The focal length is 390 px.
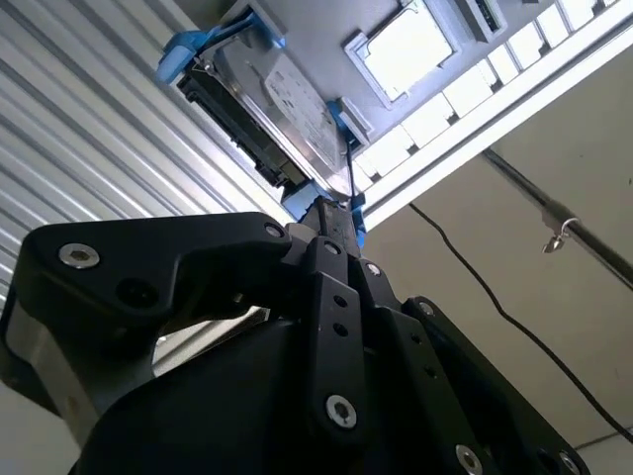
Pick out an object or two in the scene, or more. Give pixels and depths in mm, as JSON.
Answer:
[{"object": "disk", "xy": [286, 98], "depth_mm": 210}]

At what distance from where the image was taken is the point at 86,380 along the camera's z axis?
2.56 inches

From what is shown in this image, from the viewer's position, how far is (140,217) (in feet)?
1.225

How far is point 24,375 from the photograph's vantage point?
0.256ft

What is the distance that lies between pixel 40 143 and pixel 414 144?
0.324 meters

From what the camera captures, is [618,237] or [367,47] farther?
[618,237]

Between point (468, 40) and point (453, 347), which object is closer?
point (453, 347)

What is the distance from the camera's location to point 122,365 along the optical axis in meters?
0.071

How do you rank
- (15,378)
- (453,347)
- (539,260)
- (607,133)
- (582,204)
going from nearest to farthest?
(15,378), (453,347), (607,133), (582,204), (539,260)

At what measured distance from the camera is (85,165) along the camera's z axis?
1.131ft

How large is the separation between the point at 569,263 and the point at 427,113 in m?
1.385

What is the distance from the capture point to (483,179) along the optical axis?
123.2cm

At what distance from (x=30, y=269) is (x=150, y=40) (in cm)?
28.2

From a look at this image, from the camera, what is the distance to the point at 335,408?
0.217 feet

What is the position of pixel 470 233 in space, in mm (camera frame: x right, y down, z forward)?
(538, -9, 1353)

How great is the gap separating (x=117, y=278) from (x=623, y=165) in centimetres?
151.7

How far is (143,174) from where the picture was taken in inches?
13.74

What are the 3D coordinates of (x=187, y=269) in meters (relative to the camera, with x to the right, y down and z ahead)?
(-0.029, 0.008, 0.090)
